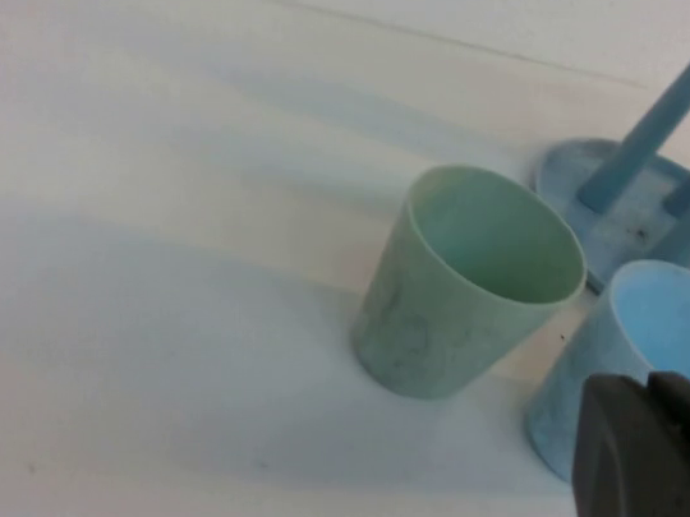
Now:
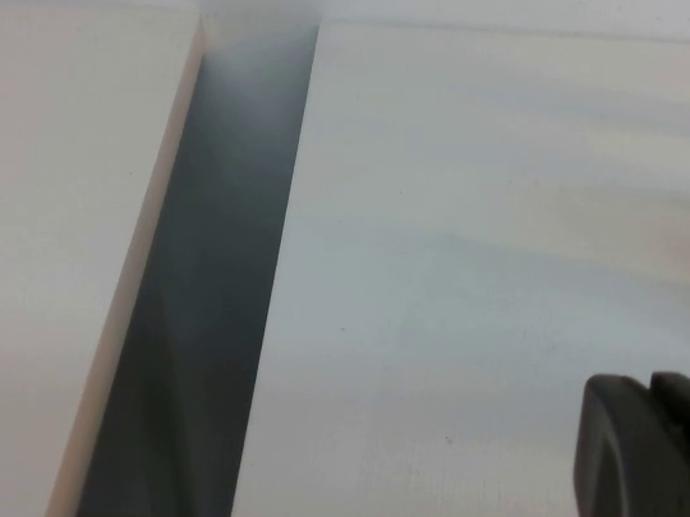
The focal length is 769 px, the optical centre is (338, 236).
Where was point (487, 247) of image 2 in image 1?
[114, 241]
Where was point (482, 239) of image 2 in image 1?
[110, 232]
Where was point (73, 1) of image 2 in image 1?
out of view
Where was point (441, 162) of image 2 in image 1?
[78, 136]
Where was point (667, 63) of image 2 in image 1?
[330, 47]
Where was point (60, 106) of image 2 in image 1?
out of view
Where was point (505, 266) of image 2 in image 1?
[130, 265]
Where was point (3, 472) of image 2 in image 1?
out of view
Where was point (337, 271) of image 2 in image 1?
out of view
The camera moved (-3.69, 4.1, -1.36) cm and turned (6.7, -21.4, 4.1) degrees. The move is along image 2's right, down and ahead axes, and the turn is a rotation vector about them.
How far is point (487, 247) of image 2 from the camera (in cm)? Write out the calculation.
In image 1: (114, 241)
Lens distortion: small
Without the rotation = (114, 241) rotated by (-6.7, 21.4, -4.1) degrees = (411, 336)
Parallax in y = 336 - 247 = 89 px
Pixels from centre = 336 - 236 = 100 px
Depth = (focal length * move down - pixels from centre * move ahead) / parallax = (769 * 4.1 - 100 * (-1.36)) / 89 = (3152.9 - (-136)) / 89 = 3288.9 / 89 = 37.0 cm
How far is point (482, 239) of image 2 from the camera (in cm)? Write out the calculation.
In image 1: (110, 232)
Lens distortion: small
Without the rotation = (110, 232) rotated by (-6.7, 21.4, -4.1) degrees = (407, 327)
Parallax in y = 327 - 239 = 88 px
Pixels from centre = 327 - 236 = 91 px
Depth = (focal length * move down - pixels from centre * move ahead) / parallax = (769 * 4.1 - 91 * (-1.36)) / 88 = (3152.9 - (-123.76)) / 88 = 3276.66 / 88 = 37.2 cm
